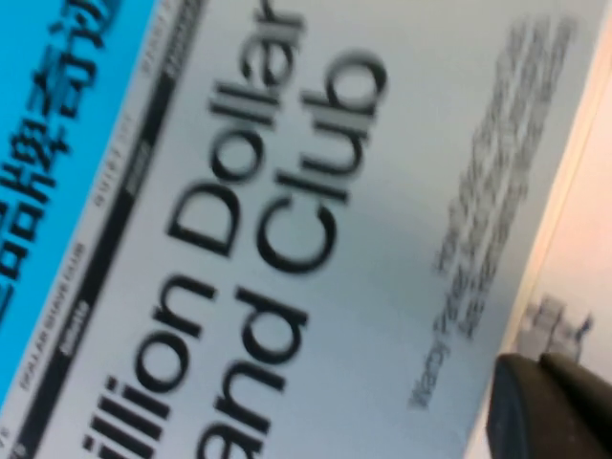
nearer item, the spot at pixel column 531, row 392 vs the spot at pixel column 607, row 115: spot at pixel column 531, row 392
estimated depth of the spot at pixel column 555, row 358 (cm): 11.4
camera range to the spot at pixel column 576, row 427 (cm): 8.6
